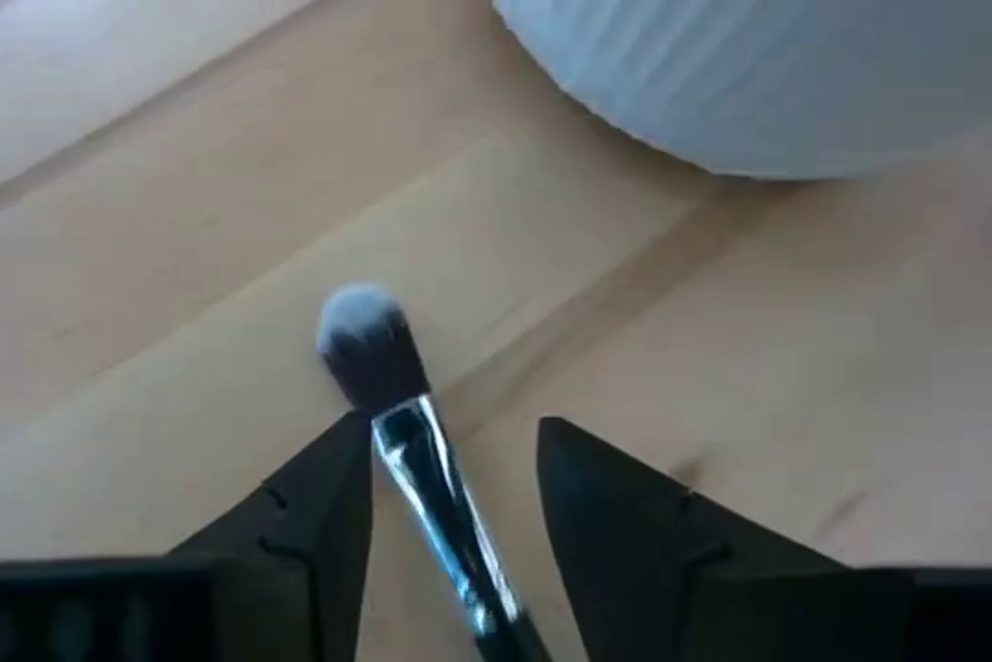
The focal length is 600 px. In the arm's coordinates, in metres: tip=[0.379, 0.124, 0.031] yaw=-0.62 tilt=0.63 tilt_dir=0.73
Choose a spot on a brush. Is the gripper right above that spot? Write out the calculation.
Brush: pixel (408, 458)
Where the gripper would land: (451, 445)
Error right in the picture ≈ -0.008 m
Error up in the picture ≈ -0.002 m
Picture right, in the arm's axes = (cos(yaw), sin(yaw)) = (cos(-0.62), sin(-0.62)) = (0.814, -0.581)
Picture up, in the arm's axes = (-sin(yaw), cos(yaw)) = (0.581, 0.814)
Move = error right · picture right + error up · picture up = -0.008 · (0.814, -0.581) + (-0.002) · (0.581, 0.814) = (-0.008, 0.003) m
Goal = tip + move = (0.379, 0.124) + (-0.008, 0.003) = (0.371, 0.127) m
Distance to move = √((-0.008)² + 0.003²) = 0.009 m
Lined up (within 0.02 m)? 0.009 < 0.02, so yes
